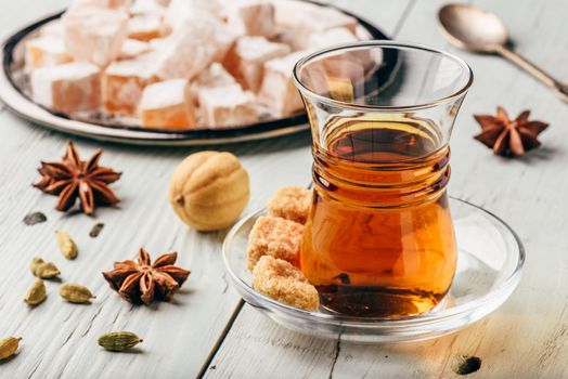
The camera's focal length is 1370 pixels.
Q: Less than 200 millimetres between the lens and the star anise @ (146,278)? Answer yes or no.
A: no
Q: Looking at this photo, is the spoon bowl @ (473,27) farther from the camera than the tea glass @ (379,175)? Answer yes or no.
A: yes
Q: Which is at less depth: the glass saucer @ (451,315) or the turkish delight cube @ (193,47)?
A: Should be the glass saucer.
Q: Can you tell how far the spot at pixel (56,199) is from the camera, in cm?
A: Maybe 55.0 centimetres.
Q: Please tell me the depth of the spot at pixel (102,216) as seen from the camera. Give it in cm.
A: It's 53.7 centimetres away.
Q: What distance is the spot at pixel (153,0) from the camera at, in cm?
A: The spot at pixel (153,0) sits about 67.8 centimetres away.
